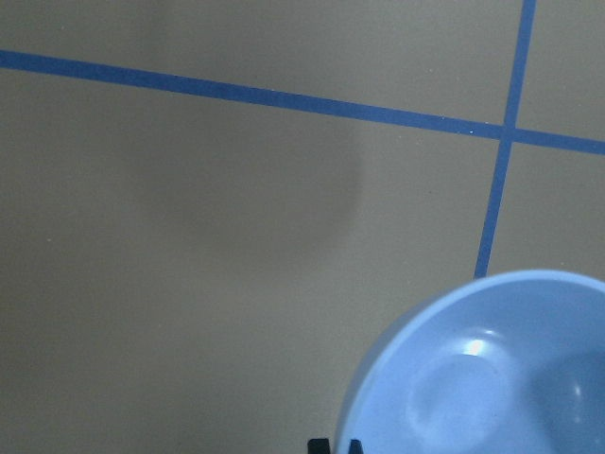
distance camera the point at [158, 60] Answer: 10.6 inches
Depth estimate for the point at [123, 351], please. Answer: 11.8 inches
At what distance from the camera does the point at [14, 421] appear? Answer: 11.6 inches
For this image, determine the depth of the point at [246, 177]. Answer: 11.5 inches
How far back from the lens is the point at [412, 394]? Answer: 7.6 inches
